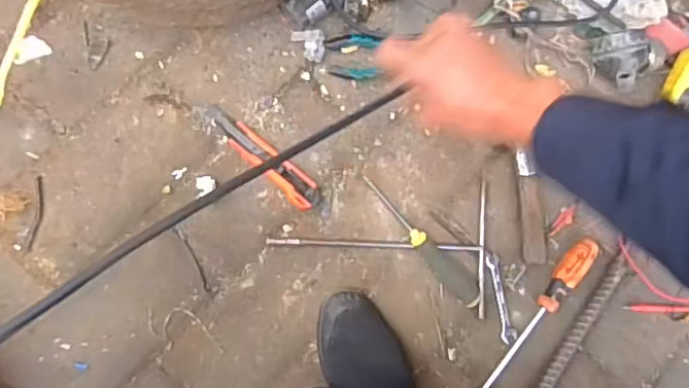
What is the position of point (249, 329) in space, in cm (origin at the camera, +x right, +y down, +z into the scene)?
(-11.5, 16.6, 76.8)

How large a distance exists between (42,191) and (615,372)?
770mm

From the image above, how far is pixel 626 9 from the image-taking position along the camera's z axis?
82.9cm

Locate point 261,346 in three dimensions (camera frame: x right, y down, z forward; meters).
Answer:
(-0.102, 0.186, 0.771)

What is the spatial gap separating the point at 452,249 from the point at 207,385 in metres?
0.346

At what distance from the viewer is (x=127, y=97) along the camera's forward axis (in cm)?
74.8

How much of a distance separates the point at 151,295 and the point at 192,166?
162mm

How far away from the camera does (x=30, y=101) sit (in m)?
0.725

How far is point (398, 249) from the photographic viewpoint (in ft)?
2.631

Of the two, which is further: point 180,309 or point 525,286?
point 525,286

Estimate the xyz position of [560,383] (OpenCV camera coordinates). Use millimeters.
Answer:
(286, 250, 833)

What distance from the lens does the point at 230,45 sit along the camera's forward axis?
0.771 metres

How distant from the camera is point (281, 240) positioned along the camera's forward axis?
777 mm

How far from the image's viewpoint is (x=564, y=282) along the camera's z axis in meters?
0.820

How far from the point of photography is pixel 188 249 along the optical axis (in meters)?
0.757

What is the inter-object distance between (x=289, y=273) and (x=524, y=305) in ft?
1.028

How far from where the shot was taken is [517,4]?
2.789 feet

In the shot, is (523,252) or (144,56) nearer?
(144,56)

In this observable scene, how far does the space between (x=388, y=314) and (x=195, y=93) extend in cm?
36.4

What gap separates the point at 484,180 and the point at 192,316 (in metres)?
0.409
